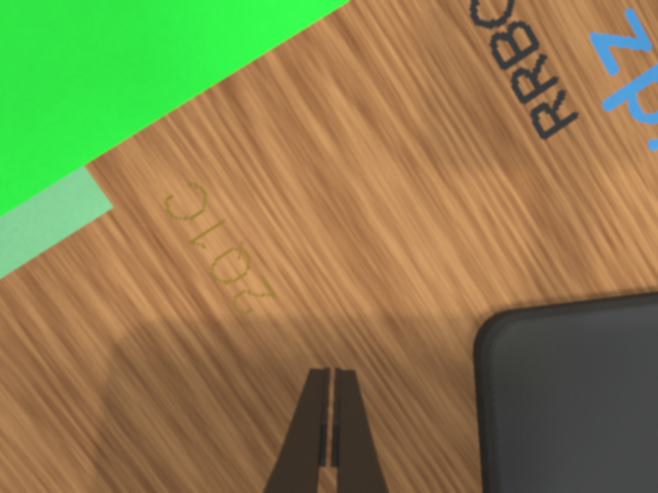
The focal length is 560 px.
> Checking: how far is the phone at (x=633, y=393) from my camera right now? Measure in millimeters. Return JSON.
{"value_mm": 132}
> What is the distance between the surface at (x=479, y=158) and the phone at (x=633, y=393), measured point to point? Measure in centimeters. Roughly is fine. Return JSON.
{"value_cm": 7}
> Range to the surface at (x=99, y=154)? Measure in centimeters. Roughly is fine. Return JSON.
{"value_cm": 12}
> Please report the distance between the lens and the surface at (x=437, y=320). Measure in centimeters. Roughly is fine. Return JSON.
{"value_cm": 13}
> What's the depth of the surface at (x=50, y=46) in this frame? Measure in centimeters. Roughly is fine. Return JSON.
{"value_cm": 12}
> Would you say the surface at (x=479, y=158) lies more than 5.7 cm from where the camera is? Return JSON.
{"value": true}
